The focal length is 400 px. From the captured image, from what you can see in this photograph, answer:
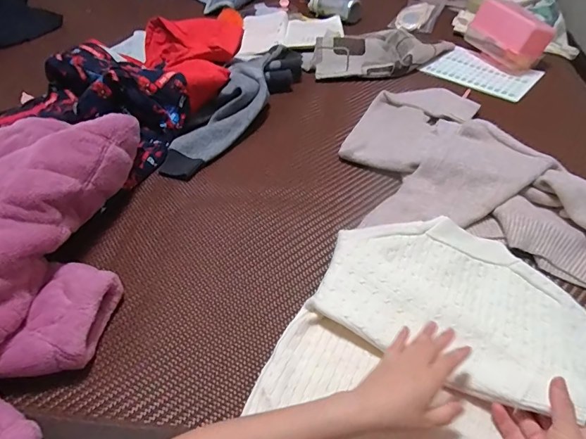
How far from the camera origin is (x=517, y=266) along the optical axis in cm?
58.1

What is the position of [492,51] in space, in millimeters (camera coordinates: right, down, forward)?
(544, -459, 1099)

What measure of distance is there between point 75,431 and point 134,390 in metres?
0.074

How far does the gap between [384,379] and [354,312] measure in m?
0.117

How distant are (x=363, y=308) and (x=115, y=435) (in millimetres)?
336

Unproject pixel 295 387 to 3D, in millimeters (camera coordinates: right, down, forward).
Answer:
(3, 200, 479)

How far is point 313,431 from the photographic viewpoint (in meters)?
0.376

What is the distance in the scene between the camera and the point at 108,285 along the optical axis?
1.795 feet

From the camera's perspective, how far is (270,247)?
0.656 metres

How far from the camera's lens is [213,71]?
92.1 centimetres

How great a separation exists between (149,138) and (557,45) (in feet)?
3.804

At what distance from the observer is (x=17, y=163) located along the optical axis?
1.819ft

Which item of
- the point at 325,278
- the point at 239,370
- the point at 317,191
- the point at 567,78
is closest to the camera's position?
the point at 239,370

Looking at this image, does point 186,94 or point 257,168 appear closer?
point 257,168

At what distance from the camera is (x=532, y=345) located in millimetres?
504

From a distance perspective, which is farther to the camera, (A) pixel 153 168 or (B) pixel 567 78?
(B) pixel 567 78

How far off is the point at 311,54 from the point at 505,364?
941 millimetres

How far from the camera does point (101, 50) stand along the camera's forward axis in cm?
106.3

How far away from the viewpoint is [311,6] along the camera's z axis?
1.395 m

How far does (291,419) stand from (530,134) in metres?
0.826

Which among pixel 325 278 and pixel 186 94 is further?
pixel 186 94

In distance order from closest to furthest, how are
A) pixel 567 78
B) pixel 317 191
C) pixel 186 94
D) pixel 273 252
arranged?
pixel 273 252
pixel 317 191
pixel 186 94
pixel 567 78

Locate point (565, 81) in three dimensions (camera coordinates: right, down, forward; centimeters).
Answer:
(67.4, -34.2, 99.8)
